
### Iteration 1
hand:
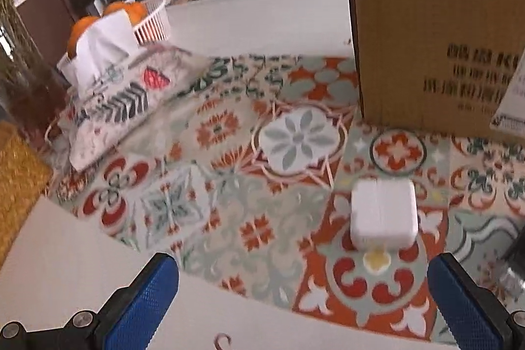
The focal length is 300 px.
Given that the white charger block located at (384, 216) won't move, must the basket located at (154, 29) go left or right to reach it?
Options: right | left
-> right
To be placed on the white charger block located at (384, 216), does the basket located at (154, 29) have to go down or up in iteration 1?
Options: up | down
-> down
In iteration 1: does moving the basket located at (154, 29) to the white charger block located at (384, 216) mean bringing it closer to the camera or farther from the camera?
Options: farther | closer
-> closer

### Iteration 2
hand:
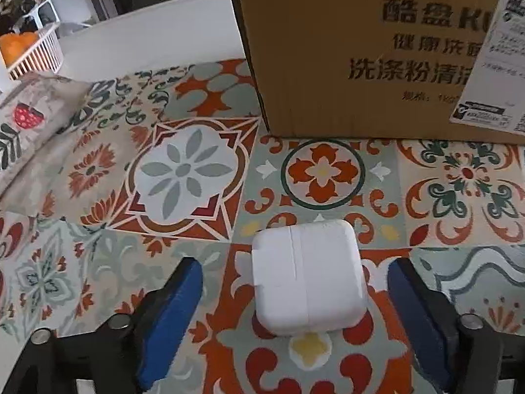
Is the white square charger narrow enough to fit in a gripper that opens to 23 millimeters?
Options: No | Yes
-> No
